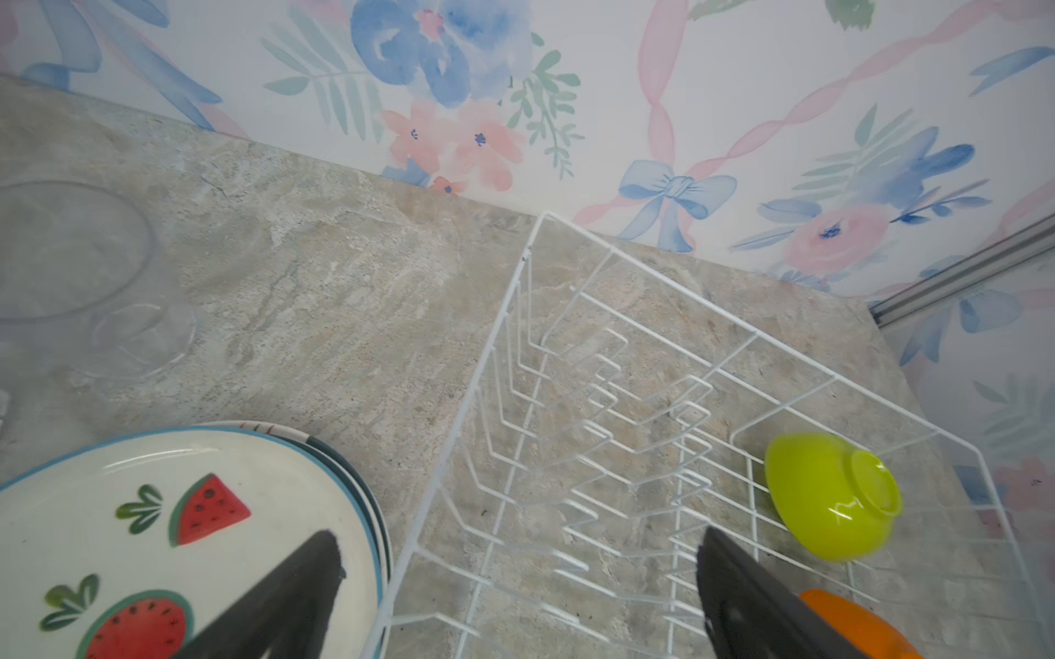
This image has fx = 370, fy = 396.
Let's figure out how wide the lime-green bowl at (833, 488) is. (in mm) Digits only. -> 98
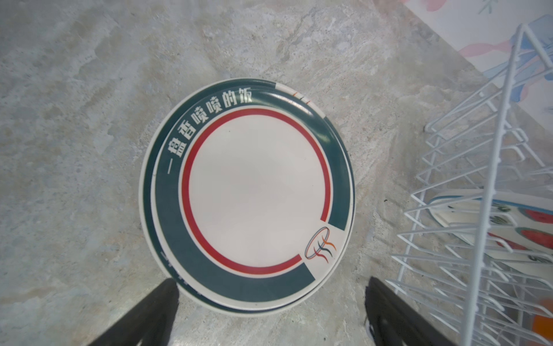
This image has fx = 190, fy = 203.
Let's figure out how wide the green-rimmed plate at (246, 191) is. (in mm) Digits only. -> 191
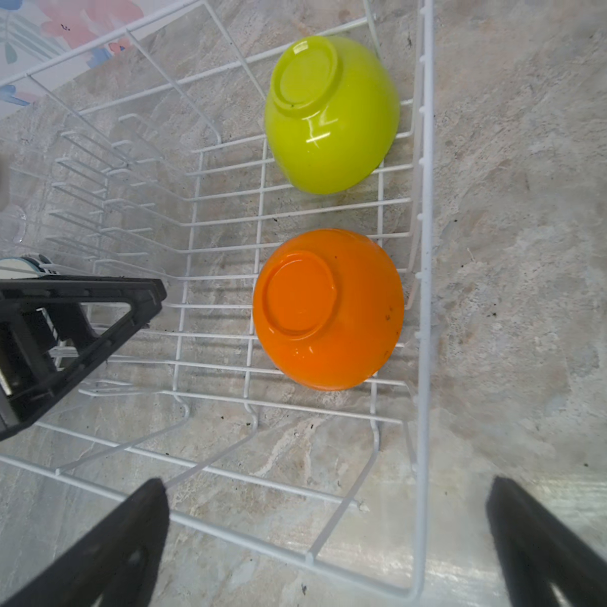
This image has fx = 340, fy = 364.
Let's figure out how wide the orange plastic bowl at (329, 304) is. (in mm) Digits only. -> 101
